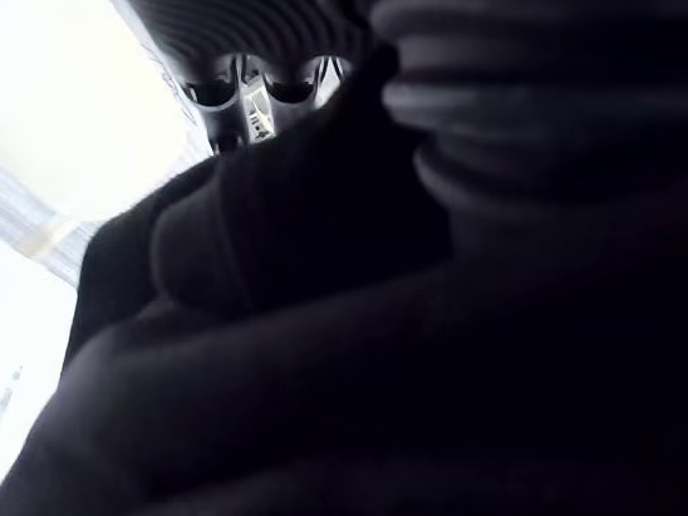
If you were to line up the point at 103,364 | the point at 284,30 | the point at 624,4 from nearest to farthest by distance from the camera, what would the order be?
the point at 624,4
the point at 103,364
the point at 284,30

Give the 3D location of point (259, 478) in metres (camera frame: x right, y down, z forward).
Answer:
(-0.010, 0.026, 0.045)

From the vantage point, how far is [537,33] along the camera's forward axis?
40mm

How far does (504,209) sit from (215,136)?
0.104 metres

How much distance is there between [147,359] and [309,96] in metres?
0.081

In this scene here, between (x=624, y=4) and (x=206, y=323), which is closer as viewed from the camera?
(x=624, y=4)

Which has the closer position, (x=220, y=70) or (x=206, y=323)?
(x=206, y=323)

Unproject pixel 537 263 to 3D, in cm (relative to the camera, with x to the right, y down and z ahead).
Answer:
(2.2, 0.1, 4.3)

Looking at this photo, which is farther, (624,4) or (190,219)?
(190,219)

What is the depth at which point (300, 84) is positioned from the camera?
0.329 ft

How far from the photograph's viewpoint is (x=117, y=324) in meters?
0.064

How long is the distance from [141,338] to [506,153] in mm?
59

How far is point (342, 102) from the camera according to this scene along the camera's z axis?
0.061m

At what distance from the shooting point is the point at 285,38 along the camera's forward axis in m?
0.079

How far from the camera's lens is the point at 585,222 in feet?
0.142

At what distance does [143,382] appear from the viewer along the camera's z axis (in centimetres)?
4.9

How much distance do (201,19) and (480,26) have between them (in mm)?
62

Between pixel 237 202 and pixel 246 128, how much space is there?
0.074 metres

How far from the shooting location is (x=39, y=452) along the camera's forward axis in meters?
0.053

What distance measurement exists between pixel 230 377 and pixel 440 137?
0.044m

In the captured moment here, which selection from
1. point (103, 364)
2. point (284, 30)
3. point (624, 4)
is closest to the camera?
point (624, 4)

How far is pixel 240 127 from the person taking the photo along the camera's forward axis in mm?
119

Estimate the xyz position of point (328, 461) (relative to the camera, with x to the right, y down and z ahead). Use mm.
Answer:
(-2, 23, 43)
